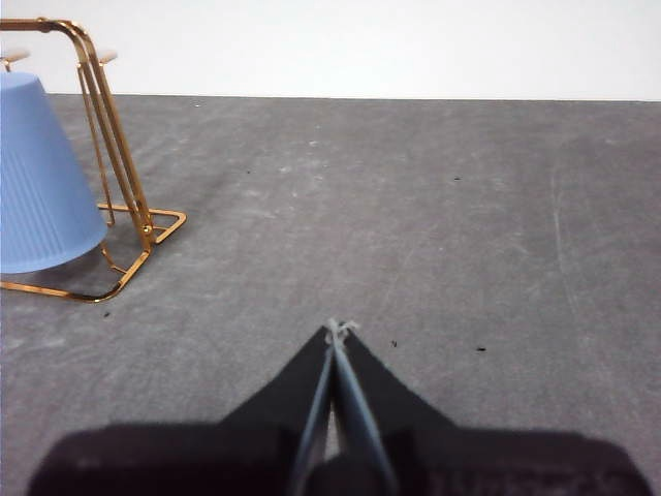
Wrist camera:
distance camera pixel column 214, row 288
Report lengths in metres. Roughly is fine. 0.34 metres.
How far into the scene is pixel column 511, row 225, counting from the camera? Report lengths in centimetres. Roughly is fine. 40 centimetres.
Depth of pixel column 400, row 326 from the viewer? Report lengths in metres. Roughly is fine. 0.30 metres.
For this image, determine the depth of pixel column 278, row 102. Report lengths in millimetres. 721 millimetres.
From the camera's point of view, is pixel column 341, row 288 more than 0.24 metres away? Yes.
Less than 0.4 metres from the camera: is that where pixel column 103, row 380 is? Yes.
